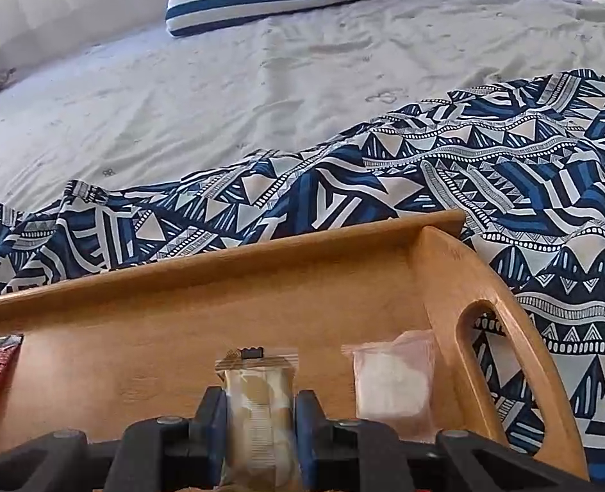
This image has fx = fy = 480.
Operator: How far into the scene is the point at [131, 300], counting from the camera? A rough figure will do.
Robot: 292mm.
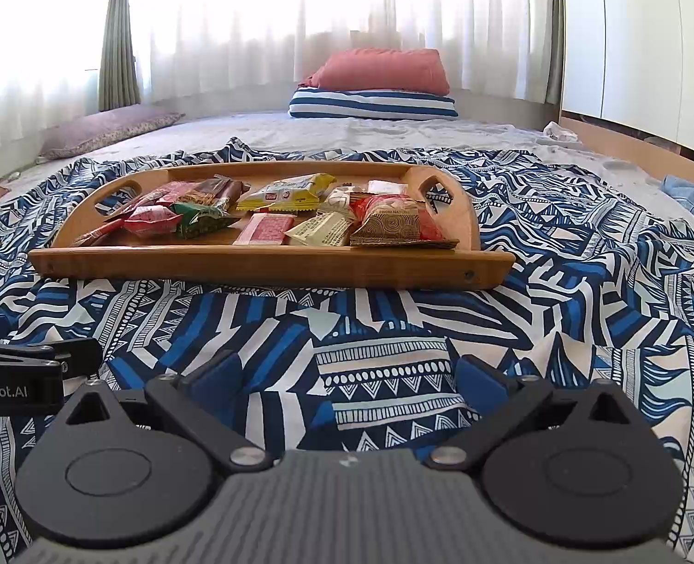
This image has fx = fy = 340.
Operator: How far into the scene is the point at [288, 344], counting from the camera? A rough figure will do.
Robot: 164mm.
